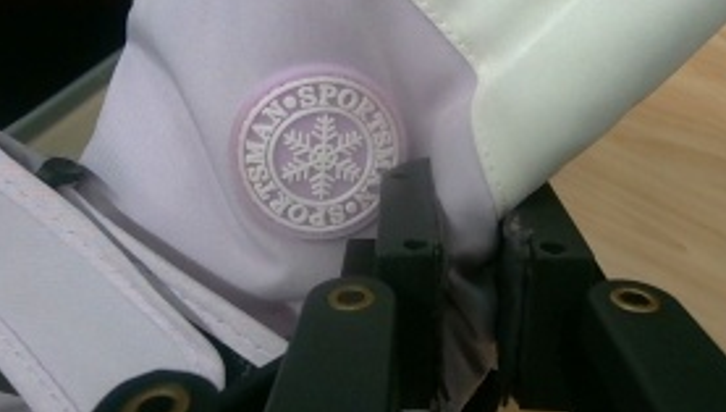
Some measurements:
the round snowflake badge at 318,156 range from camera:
9.6cm
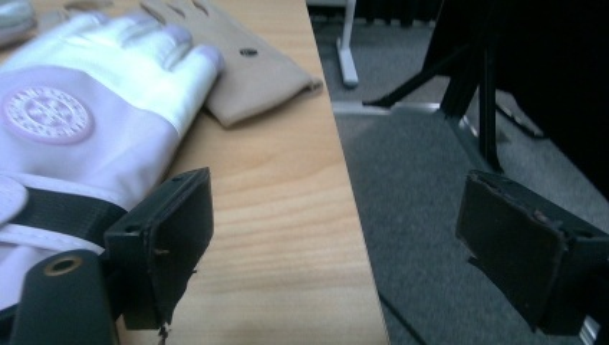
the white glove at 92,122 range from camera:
14.2cm
